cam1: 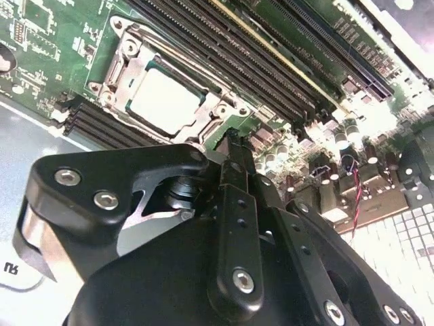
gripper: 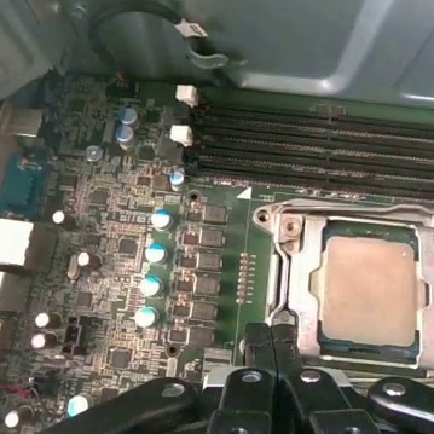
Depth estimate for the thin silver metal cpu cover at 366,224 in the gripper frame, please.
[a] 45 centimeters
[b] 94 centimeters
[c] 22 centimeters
c
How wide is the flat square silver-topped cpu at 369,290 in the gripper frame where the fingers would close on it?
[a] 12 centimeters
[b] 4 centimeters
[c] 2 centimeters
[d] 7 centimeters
b
